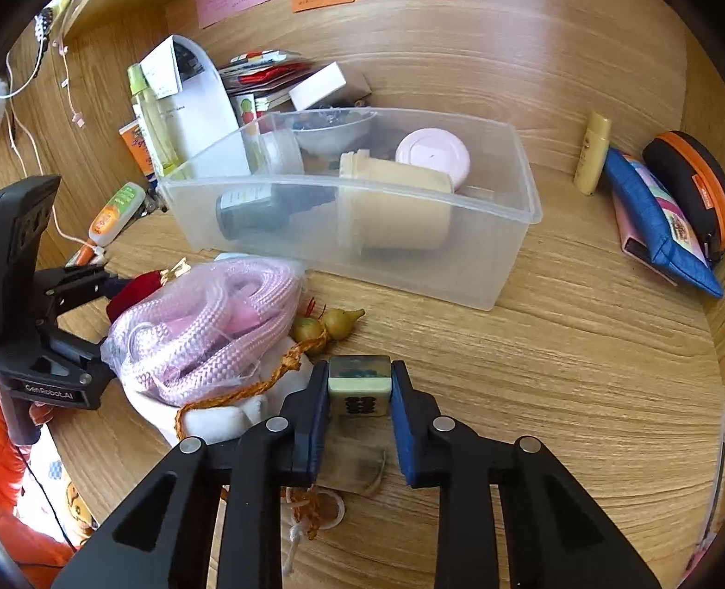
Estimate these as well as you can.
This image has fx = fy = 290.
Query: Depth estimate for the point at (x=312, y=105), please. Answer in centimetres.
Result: About 27.4 cm
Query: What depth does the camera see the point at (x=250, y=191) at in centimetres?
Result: About 15.4 cm
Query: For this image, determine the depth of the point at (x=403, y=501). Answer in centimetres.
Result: About 10.0 cm
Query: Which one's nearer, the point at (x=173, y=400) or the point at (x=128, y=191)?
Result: The point at (x=173, y=400)
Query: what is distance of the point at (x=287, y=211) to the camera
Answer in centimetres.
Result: About 15.9 cm
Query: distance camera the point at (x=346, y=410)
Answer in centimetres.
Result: About 11.2 cm
